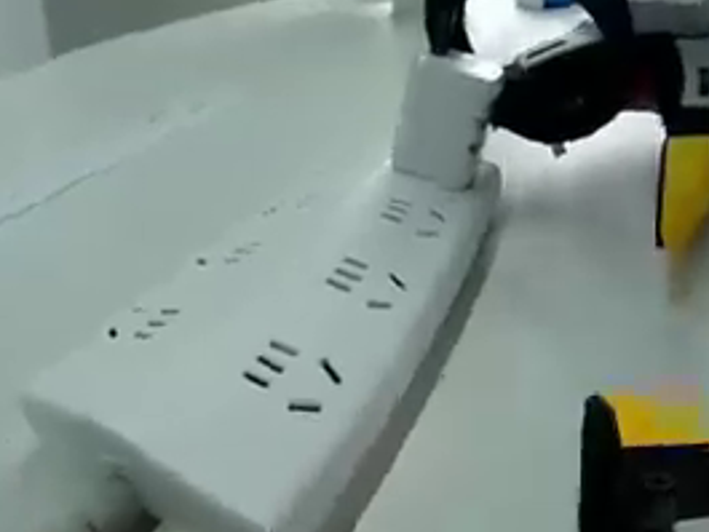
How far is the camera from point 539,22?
0.757 meters

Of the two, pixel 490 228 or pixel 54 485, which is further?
pixel 490 228

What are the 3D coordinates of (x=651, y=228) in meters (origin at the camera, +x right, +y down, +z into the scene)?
(0.140, -0.011, 0.241)

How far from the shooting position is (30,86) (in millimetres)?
635

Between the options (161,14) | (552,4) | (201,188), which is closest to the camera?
(201,188)

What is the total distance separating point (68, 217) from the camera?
285 mm

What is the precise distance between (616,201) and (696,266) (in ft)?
0.216

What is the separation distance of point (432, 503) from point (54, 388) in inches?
3.93

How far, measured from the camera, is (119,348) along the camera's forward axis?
144mm

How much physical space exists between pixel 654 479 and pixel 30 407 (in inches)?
5.67

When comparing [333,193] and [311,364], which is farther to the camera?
[333,193]

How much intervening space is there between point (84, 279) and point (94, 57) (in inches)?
28.17

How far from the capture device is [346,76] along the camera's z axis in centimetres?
52.2

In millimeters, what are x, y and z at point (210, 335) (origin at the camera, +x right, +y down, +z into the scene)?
(-39, 20, 151)

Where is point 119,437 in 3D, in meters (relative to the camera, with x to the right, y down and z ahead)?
(-0.052, 0.042, 0.119)

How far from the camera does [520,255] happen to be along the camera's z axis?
234 millimetres

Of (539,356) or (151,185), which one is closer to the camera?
(539,356)

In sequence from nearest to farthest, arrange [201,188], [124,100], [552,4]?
1. [201,188]
2. [124,100]
3. [552,4]

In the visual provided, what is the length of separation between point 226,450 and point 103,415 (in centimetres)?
3.0

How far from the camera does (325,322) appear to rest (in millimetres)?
164

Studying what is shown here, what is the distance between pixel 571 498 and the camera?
13.3 centimetres

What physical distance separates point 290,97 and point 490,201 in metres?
0.278

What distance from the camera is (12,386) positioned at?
17.1 cm
